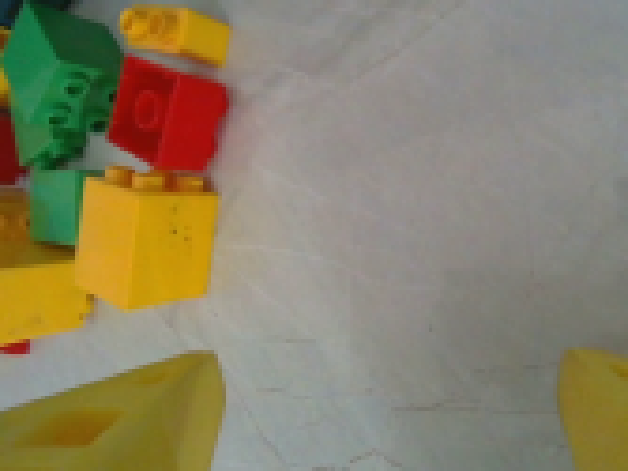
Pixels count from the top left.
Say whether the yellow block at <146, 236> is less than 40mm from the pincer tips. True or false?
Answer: false
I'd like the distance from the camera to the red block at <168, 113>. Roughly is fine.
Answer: 151mm
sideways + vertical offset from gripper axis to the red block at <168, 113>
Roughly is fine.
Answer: 69mm to the left; 29mm up
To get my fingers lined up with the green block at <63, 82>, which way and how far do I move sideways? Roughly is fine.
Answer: 120mm to the left
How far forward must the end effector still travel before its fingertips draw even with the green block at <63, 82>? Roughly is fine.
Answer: 109mm
